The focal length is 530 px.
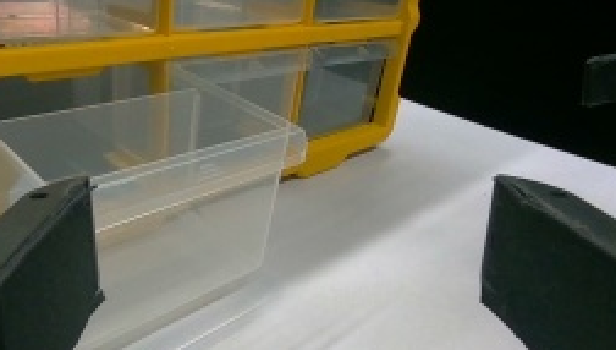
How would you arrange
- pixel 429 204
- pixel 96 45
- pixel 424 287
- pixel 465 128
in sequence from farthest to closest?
pixel 465 128
pixel 429 204
pixel 424 287
pixel 96 45

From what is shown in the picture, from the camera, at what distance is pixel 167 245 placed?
213mm

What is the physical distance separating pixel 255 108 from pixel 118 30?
0.293 ft

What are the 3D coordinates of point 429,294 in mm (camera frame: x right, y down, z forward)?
(70, 70, 321)

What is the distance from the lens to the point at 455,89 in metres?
1.199

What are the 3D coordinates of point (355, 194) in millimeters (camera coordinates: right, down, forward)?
(36, 15, 420)

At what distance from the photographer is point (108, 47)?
259 millimetres

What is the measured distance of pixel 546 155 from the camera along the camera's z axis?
57.7cm

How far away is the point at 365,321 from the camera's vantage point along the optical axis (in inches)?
11.43

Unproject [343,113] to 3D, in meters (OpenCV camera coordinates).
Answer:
(0.028, -0.051, 0.450)

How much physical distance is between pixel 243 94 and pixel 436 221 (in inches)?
6.64

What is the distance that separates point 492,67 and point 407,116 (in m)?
0.594

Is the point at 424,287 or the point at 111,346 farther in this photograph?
the point at 424,287

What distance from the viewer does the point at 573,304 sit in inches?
3.17

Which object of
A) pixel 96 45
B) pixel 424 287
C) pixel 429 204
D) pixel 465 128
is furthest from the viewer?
pixel 465 128

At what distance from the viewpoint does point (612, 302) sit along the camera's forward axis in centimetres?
7.3

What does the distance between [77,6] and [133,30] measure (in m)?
0.034

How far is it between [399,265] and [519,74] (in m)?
0.881

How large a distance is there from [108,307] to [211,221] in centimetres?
5.5

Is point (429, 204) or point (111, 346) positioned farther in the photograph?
point (429, 204)

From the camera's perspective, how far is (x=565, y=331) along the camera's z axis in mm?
83

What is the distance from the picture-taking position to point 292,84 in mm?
389

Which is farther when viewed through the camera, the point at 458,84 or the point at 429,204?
the point at 458,84
